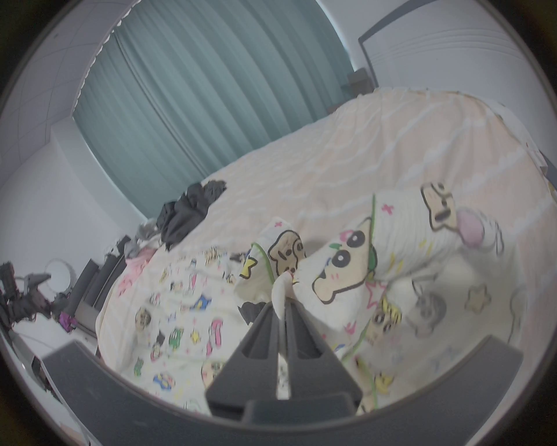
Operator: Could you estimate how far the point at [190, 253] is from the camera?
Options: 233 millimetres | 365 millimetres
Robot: 365 millimetres
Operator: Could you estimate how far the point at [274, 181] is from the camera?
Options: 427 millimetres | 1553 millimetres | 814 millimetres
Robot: 427 millimetres
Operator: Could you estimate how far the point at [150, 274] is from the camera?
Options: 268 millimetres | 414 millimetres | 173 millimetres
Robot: 414 millimetres
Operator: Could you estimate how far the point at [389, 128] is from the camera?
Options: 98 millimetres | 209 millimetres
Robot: 209 millimetres
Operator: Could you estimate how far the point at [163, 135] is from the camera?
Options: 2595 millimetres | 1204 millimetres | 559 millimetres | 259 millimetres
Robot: 1204 millimetres
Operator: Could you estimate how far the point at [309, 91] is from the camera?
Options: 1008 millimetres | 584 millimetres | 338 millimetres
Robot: 1008 millimetres
